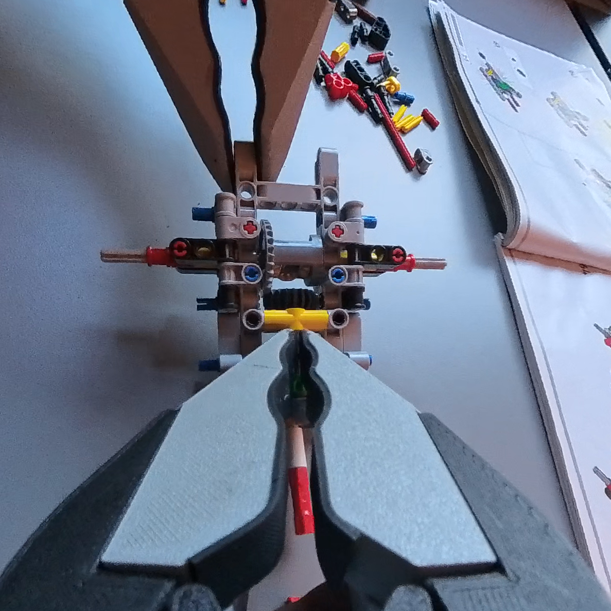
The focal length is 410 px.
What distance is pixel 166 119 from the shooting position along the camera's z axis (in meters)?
0.24

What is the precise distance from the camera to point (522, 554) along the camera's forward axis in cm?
6.0

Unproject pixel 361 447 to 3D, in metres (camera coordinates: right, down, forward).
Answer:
(0.012, 0.030, 0.083)

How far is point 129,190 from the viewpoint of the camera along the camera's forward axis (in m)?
0.21

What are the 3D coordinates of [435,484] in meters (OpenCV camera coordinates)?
(0.024, 0.034, 0.074)

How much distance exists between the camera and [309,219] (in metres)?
0.23

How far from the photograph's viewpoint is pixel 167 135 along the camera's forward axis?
233 mm

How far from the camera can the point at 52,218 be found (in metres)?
0.19

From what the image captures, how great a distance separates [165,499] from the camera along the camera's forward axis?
6.9 centimetres

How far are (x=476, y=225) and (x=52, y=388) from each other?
258 millimetres

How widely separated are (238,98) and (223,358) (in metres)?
0.18

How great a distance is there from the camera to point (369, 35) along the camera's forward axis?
0.35m

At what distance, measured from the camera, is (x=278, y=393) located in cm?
10.4

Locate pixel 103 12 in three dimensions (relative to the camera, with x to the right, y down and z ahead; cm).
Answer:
(-11.4, -16.0, 26.4)
